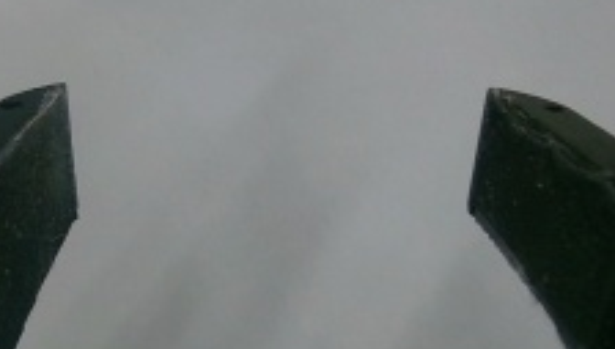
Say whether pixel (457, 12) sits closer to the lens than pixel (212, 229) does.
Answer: no
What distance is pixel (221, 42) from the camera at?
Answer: 189 millimetres
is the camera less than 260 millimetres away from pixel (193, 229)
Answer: yes
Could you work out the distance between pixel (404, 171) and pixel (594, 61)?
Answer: 76 millimetres
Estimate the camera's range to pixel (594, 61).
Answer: 203 millimetres
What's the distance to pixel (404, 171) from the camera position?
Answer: 182 millimetres
